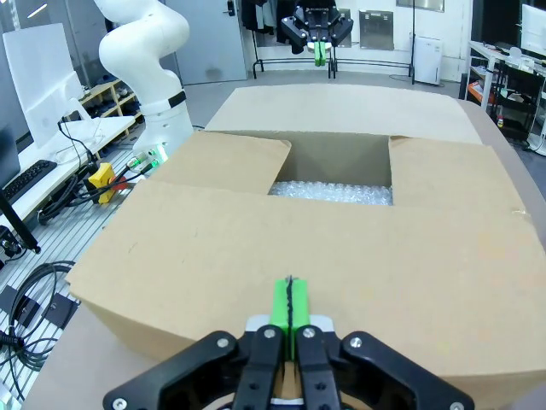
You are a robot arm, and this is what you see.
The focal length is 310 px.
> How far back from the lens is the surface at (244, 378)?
approximately 0.08 m
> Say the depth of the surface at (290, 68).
approximately 3.76 m
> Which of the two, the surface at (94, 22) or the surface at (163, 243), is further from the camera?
the surface at (94, 22)
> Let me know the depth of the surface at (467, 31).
approximately 2.70 m
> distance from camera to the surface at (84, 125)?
approximately 1.00 m
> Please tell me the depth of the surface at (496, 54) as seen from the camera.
approximately 1.94 m
